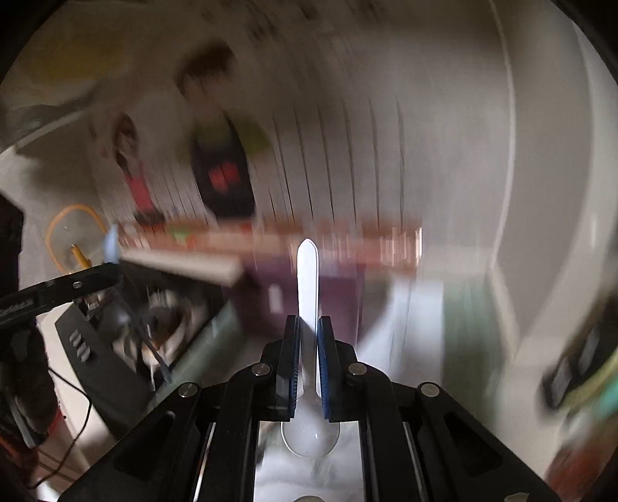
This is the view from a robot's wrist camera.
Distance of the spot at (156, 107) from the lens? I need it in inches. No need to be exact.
16 in
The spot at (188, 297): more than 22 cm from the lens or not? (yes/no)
yes
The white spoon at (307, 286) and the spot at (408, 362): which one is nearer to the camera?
the white spoon at (307, 286)
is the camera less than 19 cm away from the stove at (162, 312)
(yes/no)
no
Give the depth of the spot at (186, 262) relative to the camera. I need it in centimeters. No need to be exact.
61 cm
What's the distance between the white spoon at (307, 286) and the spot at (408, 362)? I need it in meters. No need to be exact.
0.26 m
